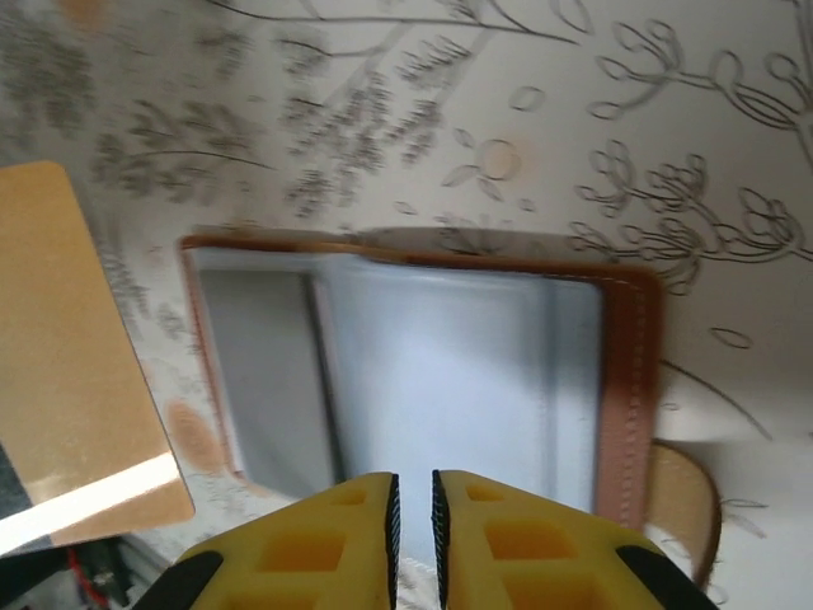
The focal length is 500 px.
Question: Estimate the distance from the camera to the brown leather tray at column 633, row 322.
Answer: 10.2 cm.

